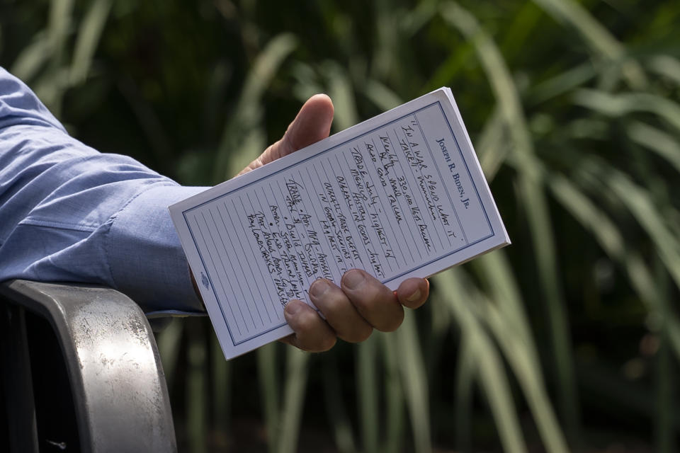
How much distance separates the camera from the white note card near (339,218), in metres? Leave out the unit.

0.657

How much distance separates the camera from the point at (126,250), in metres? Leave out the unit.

0.677

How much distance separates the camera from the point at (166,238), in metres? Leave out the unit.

0.684

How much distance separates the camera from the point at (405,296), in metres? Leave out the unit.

0.656

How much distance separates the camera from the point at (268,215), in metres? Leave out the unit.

0.665

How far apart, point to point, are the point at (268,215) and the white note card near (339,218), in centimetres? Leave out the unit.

4.2

